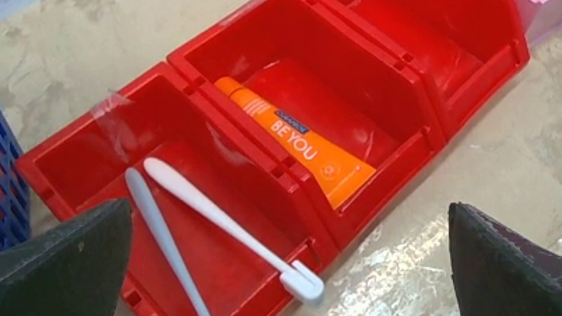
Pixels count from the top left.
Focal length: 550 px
the orange tube at 339,171 approach depth from fingertips: 153 millimetres
lateral gap from the gripper to the orange tube at 339,171: 24 millimetres to the right
